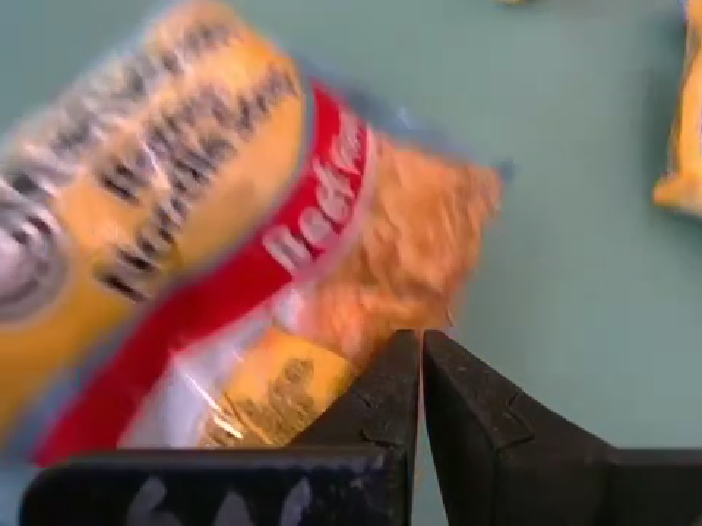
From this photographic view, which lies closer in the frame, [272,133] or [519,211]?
[272,133]

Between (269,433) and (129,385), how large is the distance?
0.029m

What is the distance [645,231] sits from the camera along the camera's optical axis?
20.3 centimetres

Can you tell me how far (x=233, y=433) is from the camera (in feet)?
0.296

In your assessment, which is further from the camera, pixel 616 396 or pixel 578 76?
pixel 578 76

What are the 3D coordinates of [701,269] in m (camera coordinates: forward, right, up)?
(0.204, 0.159, -0.003)

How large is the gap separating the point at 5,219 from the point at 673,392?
0.211m

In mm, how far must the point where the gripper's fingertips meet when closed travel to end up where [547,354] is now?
76

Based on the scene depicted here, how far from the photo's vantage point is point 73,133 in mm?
94

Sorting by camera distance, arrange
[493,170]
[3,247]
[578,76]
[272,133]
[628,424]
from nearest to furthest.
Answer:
[3,247]
[272,133]
[628,424]
[493,170]
[578,76]

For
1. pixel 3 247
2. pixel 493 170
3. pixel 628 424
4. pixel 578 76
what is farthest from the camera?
pixel 578 76

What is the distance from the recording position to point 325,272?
0.106m

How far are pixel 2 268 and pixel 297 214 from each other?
0.177 ft

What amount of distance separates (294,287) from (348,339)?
0.016 meters

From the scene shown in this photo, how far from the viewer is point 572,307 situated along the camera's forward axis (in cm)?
17.3

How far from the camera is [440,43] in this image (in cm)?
20.9

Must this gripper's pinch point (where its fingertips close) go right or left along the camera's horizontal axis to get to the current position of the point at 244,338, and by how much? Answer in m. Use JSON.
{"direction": "left", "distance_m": 0.038}

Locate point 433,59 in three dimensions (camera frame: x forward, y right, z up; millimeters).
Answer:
(204, 36, 88)

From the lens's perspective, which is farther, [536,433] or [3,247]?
[3,247]

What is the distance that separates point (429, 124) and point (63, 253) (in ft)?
0.461

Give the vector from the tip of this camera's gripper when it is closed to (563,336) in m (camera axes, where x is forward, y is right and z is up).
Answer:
(0.058, 0.061, -0.007)

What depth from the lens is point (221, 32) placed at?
0.110 m

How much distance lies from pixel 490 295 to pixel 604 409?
0.056m

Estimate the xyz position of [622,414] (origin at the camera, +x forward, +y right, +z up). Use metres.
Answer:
(0.161, 0.096, -0.054)

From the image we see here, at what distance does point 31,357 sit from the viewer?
0.285ft

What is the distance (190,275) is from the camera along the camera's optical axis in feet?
0.319

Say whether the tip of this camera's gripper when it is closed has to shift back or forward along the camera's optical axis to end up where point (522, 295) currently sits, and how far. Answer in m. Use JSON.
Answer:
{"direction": "forward", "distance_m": 0.060}
